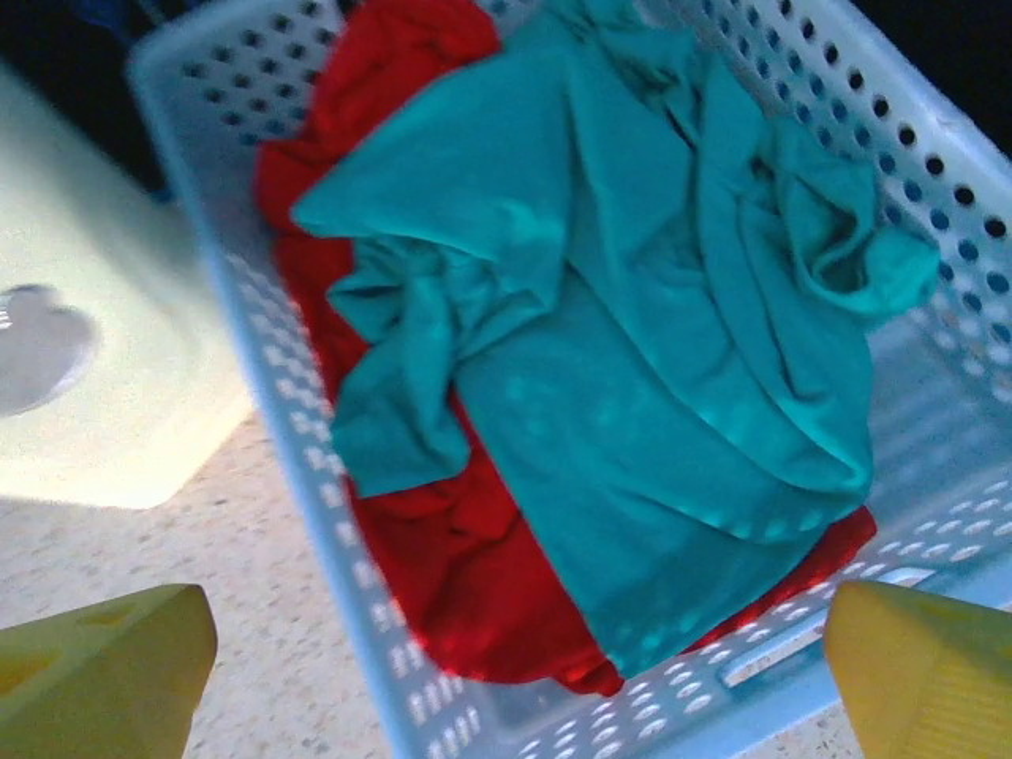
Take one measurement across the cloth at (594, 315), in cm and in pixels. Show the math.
True size ~ 22.8 cm
Edges: (362, 143), (855, 508)
Apparent size = sqrt((855 - 362)**2 + (508 - 143)**2) = 613 px
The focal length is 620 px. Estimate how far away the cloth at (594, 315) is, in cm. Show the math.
Depth = focal length * true size / apparent size = 620 * 22.8 / 613 = 23.1 cm
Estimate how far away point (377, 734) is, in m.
0.250
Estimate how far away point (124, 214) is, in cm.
19.2
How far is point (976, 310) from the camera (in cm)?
22.6
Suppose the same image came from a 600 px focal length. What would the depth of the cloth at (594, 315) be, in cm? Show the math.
Depth = focal length * true size / apparent size = 600 * 22.8 / 613 = 22.3 cm
